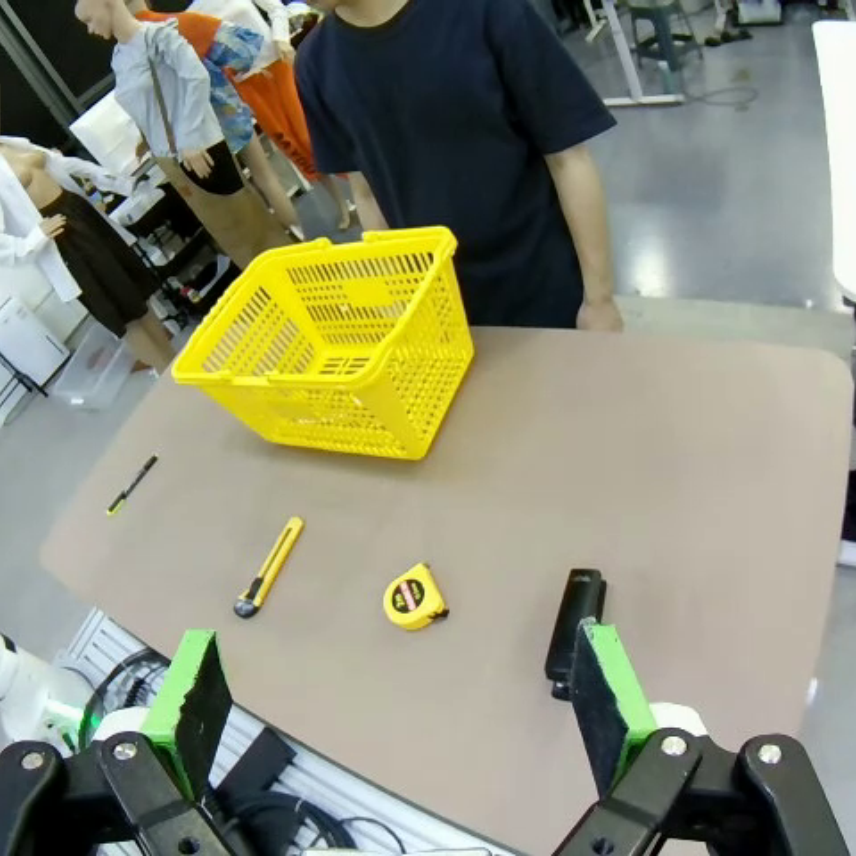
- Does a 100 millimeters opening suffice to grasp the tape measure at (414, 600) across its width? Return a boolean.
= true
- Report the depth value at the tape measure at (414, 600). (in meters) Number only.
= 0.653
